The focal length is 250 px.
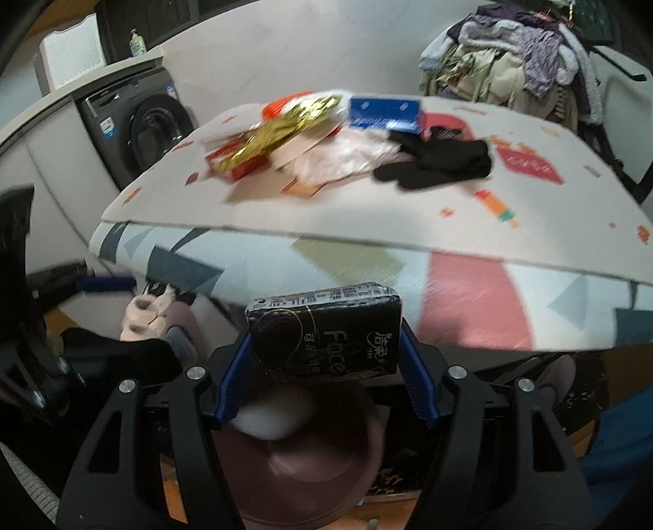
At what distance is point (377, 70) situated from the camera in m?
0.928

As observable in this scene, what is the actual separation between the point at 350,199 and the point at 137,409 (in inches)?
8.41

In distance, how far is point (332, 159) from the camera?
0.745ft

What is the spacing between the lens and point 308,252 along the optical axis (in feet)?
0.618

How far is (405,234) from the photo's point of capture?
0.595 feet

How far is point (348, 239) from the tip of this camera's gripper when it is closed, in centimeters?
8.1

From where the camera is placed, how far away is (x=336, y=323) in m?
0.097

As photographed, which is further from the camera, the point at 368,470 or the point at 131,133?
the point at 131,133

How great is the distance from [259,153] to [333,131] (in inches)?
3.18

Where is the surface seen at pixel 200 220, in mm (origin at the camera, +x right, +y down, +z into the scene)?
(-135, -44, 244)

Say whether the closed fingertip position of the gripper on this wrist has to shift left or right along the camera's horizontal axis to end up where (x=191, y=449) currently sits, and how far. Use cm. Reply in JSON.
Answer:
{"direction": "left", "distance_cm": 3.5}

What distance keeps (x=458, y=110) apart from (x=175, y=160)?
578 millimetres

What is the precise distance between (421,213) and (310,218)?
0.307ft

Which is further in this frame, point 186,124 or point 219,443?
point 186,124

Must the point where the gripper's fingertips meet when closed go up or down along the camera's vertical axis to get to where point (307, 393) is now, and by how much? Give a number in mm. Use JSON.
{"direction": "down", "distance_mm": 172}

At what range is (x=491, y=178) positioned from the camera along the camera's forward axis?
0.705ft

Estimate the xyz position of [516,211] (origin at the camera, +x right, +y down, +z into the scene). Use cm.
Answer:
(17.3, -4.5, 17.8)

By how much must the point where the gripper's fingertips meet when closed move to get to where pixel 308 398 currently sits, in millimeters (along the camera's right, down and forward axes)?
(-30, 179, 224)

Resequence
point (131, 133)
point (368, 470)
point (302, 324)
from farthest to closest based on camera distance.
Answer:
point (131, 133), point (368, 470), point (302, 324)

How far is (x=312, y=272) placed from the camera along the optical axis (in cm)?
17.8

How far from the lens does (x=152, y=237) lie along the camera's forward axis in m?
0.249

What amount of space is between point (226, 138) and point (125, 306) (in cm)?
88.9

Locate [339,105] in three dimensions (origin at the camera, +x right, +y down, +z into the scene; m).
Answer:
(0.017, -0.204, 0.284)

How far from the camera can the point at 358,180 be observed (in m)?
0.239

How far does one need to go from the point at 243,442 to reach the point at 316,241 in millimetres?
403

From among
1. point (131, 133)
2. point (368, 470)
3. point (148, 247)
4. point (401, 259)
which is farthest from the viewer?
point (131, 133)
